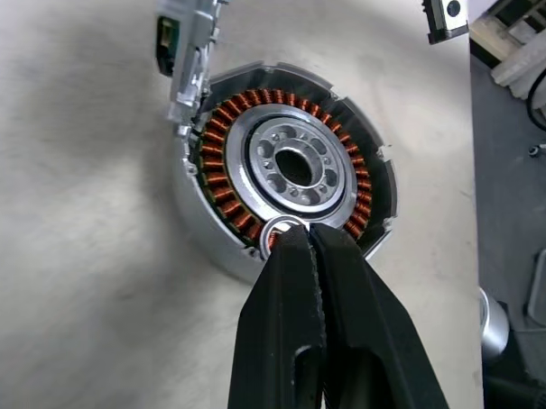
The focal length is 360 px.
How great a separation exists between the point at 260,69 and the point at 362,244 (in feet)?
0.278

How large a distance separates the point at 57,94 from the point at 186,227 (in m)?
0.069

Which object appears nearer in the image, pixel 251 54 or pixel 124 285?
pixel 124 285

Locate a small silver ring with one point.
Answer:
(281, 226)

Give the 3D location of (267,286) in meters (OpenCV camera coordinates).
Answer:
(-0.001, 0.016, 0.070)

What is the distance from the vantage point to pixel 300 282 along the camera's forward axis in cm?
6.8

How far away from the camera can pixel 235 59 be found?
0.618 feet

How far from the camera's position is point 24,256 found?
0.108 m

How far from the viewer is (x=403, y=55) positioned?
0.896 feet

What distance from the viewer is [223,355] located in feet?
0.413

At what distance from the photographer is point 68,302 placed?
11.0 centimetres

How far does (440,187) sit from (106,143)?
19.2 centimetres

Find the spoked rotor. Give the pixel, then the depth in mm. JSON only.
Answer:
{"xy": [294, 166], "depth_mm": 151}

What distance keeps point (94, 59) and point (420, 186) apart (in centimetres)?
18.4

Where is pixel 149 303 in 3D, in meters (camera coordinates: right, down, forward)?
(-0.042, 0.034, 0.120)

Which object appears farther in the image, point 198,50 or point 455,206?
point 455,206

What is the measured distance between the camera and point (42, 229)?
0.113 metres

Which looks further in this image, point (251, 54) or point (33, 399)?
point (251, 54)

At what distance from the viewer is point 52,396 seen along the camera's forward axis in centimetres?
10.0
